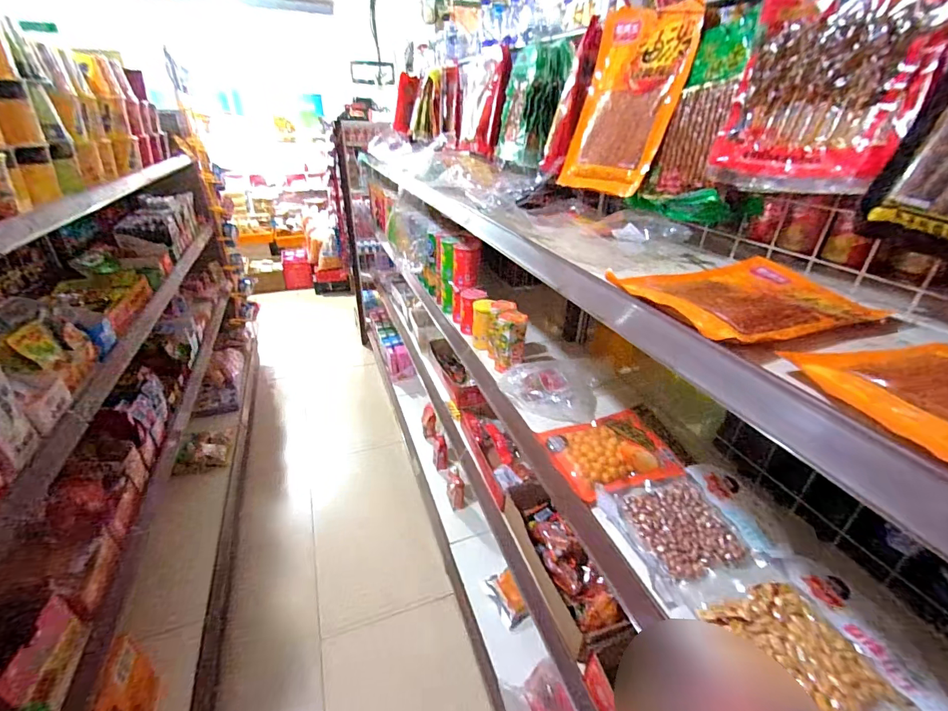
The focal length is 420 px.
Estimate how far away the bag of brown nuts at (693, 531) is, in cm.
60.0
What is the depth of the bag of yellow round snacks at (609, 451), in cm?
72.5
